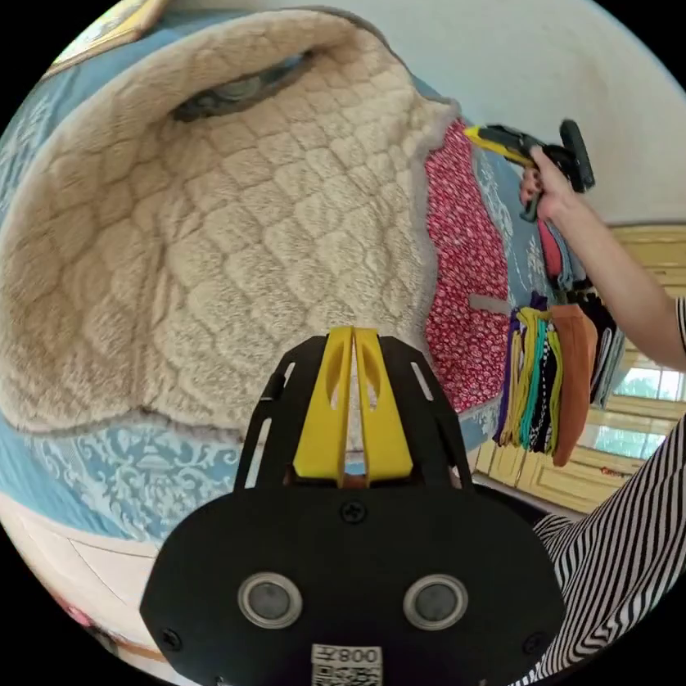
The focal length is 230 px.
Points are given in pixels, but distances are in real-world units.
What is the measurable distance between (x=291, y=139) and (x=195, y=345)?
1.179 ft

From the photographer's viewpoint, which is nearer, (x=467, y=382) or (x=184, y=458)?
(x=184, y=458)

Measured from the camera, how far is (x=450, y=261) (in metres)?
0.45

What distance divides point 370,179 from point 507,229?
2.361 ft

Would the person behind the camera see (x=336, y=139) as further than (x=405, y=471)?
Yes

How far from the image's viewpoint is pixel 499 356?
0.49m

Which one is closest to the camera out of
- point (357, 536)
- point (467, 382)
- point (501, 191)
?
point (357, 536)

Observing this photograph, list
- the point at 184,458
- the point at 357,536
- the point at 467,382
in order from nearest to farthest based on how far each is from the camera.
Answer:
the point at 357,536
the point at 184,458
the point at 467,382

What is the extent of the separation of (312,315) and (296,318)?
0.079 feet

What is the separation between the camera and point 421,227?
1.395ft

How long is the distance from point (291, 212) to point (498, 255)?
55.8 cm

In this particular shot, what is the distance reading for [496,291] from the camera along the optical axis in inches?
20.20

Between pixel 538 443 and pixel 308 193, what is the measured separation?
39.66 inches

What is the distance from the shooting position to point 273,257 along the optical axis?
0.30 metres

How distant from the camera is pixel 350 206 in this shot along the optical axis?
0.34 m

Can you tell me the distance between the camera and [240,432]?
295mm

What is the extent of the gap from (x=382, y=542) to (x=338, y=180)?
0.43 meters

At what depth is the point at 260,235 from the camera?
0.29m

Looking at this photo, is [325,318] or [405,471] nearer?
[405,471]

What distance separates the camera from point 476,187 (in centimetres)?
50.0

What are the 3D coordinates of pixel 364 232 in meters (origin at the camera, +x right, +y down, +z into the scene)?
(0.035, -0.183, 0.352)

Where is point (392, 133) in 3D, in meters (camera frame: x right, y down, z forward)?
(0.101, -0.453, 0.362)

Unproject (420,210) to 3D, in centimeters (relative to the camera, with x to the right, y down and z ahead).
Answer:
(16.2, -28.0, 42.2)
